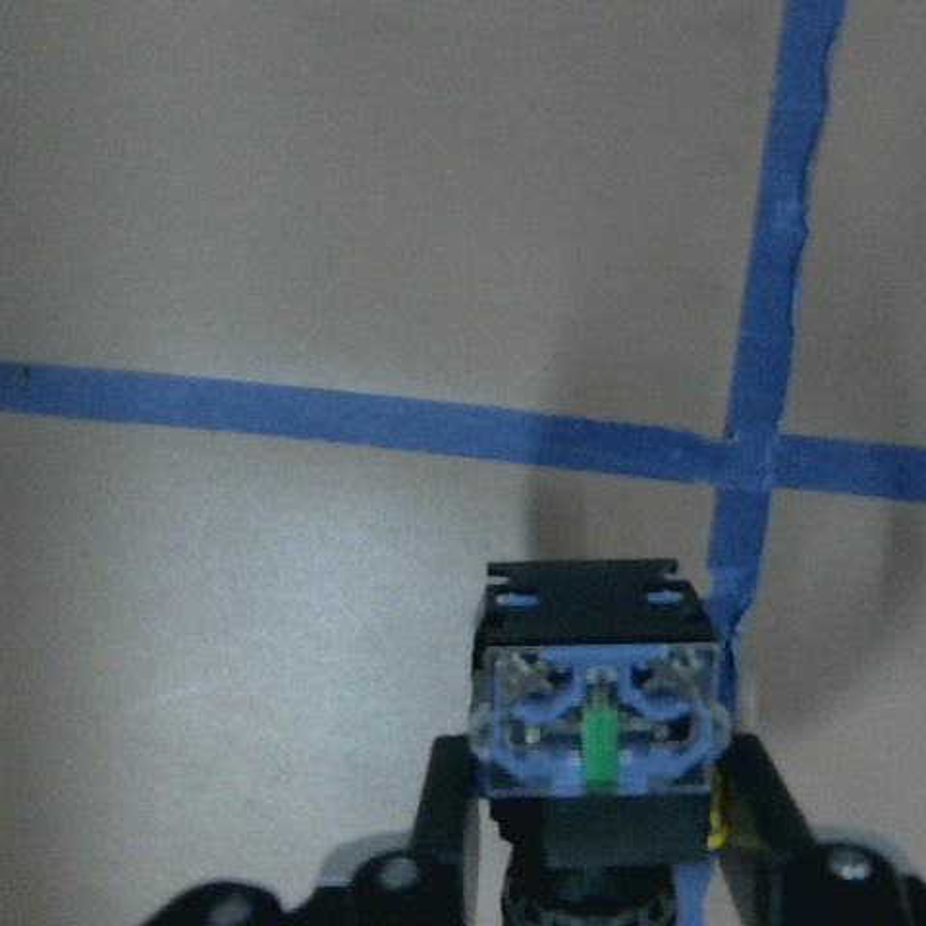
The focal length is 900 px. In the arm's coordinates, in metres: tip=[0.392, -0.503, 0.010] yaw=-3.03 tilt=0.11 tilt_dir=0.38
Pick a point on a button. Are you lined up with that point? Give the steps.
Button: at (597, 718)
Spot straight below the gripper: (595, 788)
Offset right in the image ≈ 0.002 m
Offset up in the image ≈ 0.023 m
Image right, in the arm's axes = (cos(yaw), sin(yaw)) = (cos(-3.03), sin(-3.03)) = (-0.994, -0.111)
Image up, in the arm's axes = (-sin(yaw), cos(yaw)) = (0.111, -0.994)
Move = offset right × image right + offset up × image up = 0.002 × (-0.994, -0.111) + 0.023 × (0.111, -0.994) = (0.001, -0.023) m
Goal = tip + move = (0.392, -0.503) + (0.001, -0.023) = (0.393, -0.526) m
Distance to move = √(0.001² + (-0.023)²) = 0.023 m
Lined up (within 0.02 m)? 0.023 ≥ 0.02, so no
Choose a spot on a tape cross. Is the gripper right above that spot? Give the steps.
Tape cross: at (751, 463)
Spot straight below the gripper: (595, 788)
Offset right in the image ≈ 0.029 m
Offset up in the image ≈ 0.057 m
Image right, in the arm's axes = (cos(yaw), sin(yaw)) = (cos(-3.03), sin(-3.03)) = (-0.994, -0.111)
Image up, in the arm's axes = (-sin(yaw), cos(yaw)) = (0.111, -0.994)
Move = offset right × image right + offset up × image up = 0.029 × (-0.994, -0.111) + 0.057 × (0.111, -0.994) = (-0.022, -0.060) m
Goal = tip + move = (0.392, -0.503) + (-0.022, -0.060) = (0.370, -0.563) m
Distance to move = √((-0.022)² + (-0.060)²) = 0.064 m
Lined up (within 0.02 m)? 0.064 ≥ 0.02, so no
